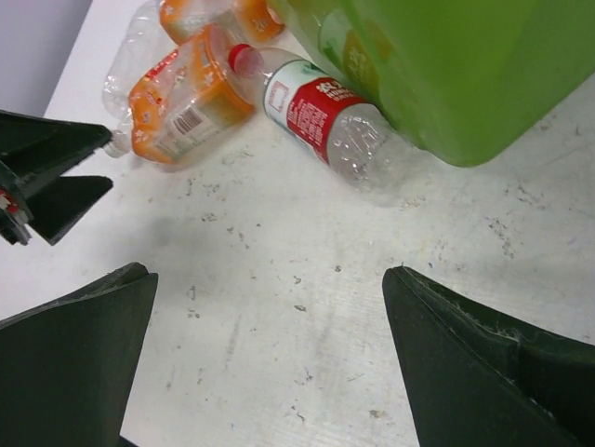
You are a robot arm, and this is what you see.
What's the z-distance of point (164, 97) from the camera in cm?
44.8

Let me know the depth of point (2, 88). Use cm.
66.7

What's the z-distance of point (217, 326) from the camera in cm?
36.7

Assess if point (429, 181) is at a larger distance from the camera than point (540, 74). Return a boolean.
True

Distance of point (523, 176) from the lens in cm?
28.7

What is the distance between the camera and point (333, 217) in cm?
34.7

